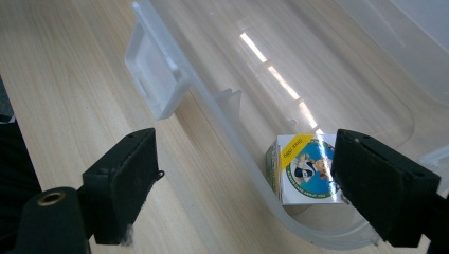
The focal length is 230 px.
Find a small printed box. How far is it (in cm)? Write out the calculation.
Position in the image: (300, 153)
Opposite edges: (301, 134), (305, 203)
Apparent size = √((305 - 301)² + (203 - 134)²) = 69 px
Actual size ≈ 4.4 cm
Depth = focal length · actual size / apparent size = 230 · 4.4 / 69 = 14.7 cm
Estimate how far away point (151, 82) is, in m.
0.178
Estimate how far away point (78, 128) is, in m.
0.233
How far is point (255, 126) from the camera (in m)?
0.229
